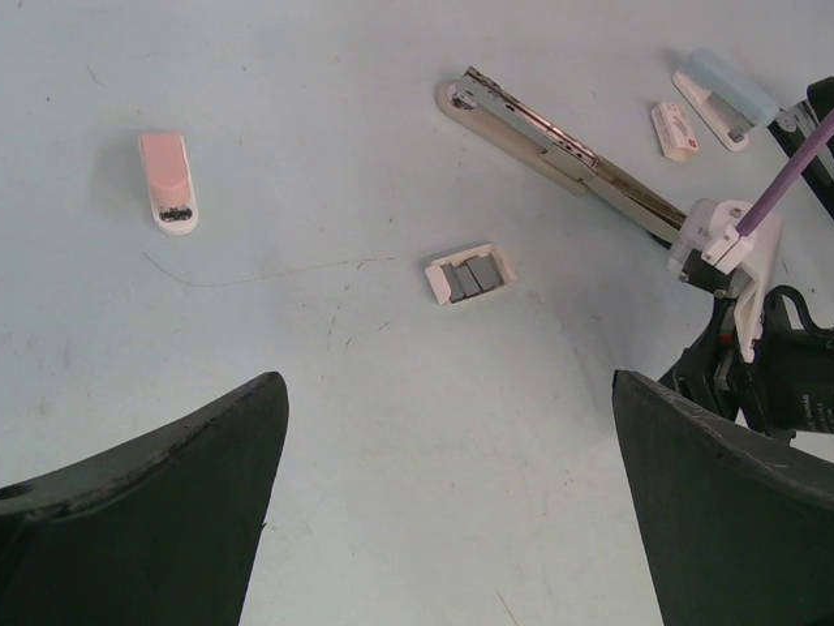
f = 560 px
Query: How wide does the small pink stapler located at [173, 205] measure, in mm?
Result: 25 mm
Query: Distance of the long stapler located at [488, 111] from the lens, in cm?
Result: 47.0 cm
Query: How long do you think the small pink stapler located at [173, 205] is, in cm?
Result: 6.4 cm
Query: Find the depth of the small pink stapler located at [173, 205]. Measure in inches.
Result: 13.6 in
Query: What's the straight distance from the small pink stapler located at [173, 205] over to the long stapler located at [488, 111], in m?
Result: 0.259 m
